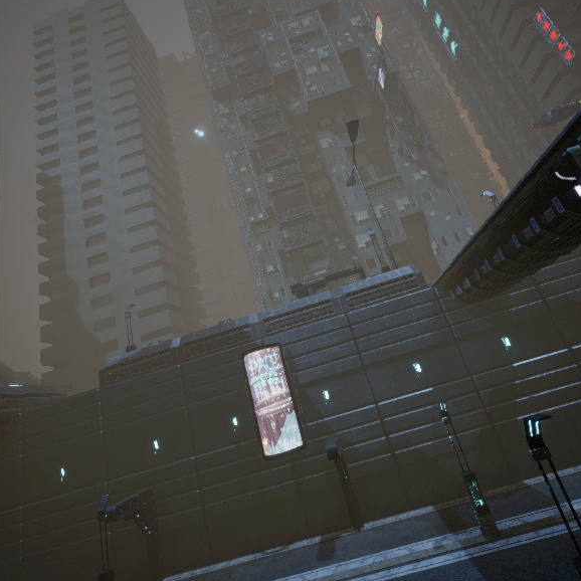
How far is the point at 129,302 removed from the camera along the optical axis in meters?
40.7

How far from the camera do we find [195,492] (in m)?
20.0

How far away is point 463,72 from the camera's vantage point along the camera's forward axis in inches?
2124

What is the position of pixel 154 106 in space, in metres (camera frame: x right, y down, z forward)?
(-24.19, -32.84, 58.47)

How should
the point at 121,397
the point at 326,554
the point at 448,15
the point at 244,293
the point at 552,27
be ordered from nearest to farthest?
the point at 326,554 → the point at 121,397 → the point at 552,27 → the point at 448,15 → the point at 244,293

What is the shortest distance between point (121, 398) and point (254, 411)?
964 cm

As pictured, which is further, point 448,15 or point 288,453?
point 448,15

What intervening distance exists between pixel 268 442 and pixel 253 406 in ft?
7.84

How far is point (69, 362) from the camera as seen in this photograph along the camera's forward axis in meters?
40.3

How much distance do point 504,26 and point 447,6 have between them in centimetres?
1501

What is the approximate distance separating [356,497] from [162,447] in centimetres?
1263

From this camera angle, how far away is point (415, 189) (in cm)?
3869

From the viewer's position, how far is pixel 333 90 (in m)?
41.1

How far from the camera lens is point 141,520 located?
1892cm

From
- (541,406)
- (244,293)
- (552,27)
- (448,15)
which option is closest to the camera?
(541,406)

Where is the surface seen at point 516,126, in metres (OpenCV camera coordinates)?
(30.76, -22.34, 42.87)

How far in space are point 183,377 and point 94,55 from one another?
199ft

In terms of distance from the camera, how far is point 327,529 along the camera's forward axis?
60.4ft

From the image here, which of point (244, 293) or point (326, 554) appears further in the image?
point (244, 293)

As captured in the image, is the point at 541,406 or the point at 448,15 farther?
the point at 448,15

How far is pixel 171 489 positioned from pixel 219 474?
10.5ft

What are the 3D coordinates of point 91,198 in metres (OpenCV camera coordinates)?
(-27.91, -12.93, 46.46)

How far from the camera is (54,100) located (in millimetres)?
53475
